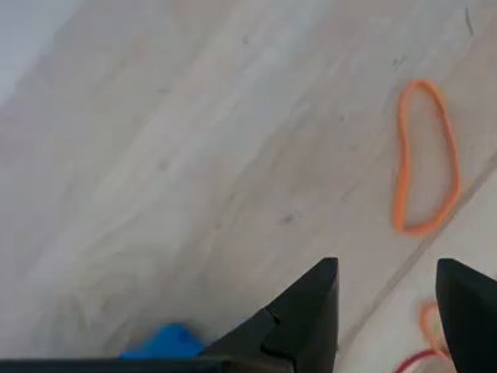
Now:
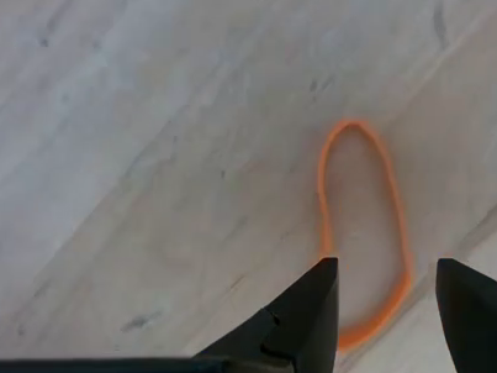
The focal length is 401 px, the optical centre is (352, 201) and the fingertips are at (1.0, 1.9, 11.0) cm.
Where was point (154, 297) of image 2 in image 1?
[295, 202]
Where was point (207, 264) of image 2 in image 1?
[330, 179]
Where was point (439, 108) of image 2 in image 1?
[471, 71]
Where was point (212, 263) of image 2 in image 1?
[333, 178]
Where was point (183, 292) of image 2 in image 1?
[313, 198]
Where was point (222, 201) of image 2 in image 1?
[340, 136]
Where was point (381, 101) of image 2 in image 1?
[436, 69]
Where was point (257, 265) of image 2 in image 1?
[361, 179]
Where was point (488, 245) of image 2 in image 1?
out of view
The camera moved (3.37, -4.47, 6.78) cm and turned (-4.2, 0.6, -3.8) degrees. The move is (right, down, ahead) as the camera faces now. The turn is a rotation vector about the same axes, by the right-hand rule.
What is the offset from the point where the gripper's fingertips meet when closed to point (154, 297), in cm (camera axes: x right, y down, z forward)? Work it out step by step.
In image 1: (295, 202)
Lens distortion: small
Corrected for the turn = (295, 202) rotated by (4.2, -0.6, 3.8) degrees = (292, 169)
Shift in x = 292 - 154 = 138 px
Pixels from centre = 292 - 352 = -60 px
Depth = (focal length * move right - pixels from centre * move ahead) / shift = (401 * 3.37 - (-60) * 6.78) / 138 = (1351.37 - (-406.8)) / 138 = 1758.17 / 138 = 12.7 cm
Right of the camera = (x - centre x) * depth / focal length = (154 - 352) * 12.7 / 401 = -6.3 cm
Down from the camera = (y - centre y) * depth / focal length = (297 - 201) * 12.7 / 401 = 3.0 cm
Offset = (right, down, depth) - fingertips = (-6.3, 3.0, 12.7) - (1.0, 1.9, 11.0) = (-7.3, 1.1, 1.7) cm
Is that point where the fingertips would close? no
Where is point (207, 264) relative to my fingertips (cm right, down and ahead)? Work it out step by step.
In image 1: (330, 179)
Lens distortion: small
Corrected for the turn = (330, 179) rotated by (4.2, -0.6, 3.8) degrees = (328, 148)
Shift in x = 328 - 207 = 121 px
Pixels from centre = 328 - 352 = -24 px
Depth = (focal length * move right - pixels from centre * move ahead) / shift = (401 * 3.37 - (-24) * 6.78) / 121 = (1351.37 - (-162.72)) / 121 = 1514.09 / 121 = 12.5 cm
Right of the camera = (x - centre x) * depth / focal length = (207 - 352) * 12.5 / 401 = -4.5 cm
Down from the camera = (y - centre y) * depth / focal length = (264 - 201) * 12.5 / 401 = 2.0 cm
Offset = (right, down, depth) - fingertips = (-4.5, 2.0, 12.5) - (1.0, 1.9, 11.0) = (-5.5, 0.1, 1.5) cm
Is that point where the fingertips would close? no
